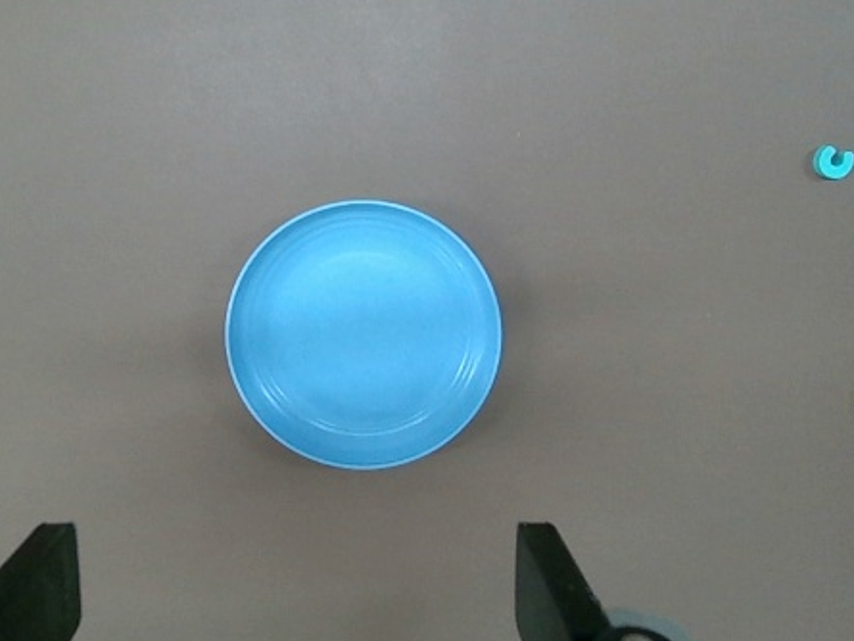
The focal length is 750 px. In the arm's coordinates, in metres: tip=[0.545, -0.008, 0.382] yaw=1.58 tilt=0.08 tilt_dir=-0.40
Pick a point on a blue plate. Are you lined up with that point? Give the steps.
Blue plate: at (363, 327)
Where the gripper would land: (348, 256)
Offset right in the picture: about 0.011 m
Offset up in the picture: about -0.053 m
Picture right, in the arm's axes = (cos(yaw), sin(yaw)) = (cos(1.58), sin(1.58)) = (-0.009, 1.000)
Picture up, in the arm's axes = (-sin(yaw), cos(yaw)) = (-1.000, -0.009)
Move = offset right * picture right + offset up * picture up = 0.011 * (-0.009, 1.000) + (-0.053) * (-1.000, -0.009) = (0.053, 0.011) m
Goal = tip + move = (0.545, -0.008) + (0.053, 0.011) = (0.598, 0.003) m
Distance to move = sqrt(0.053^2 + 0.011^2) = 0.054 m
Lined up (within 0.02 m)? 0.054 >= 0.02, so no
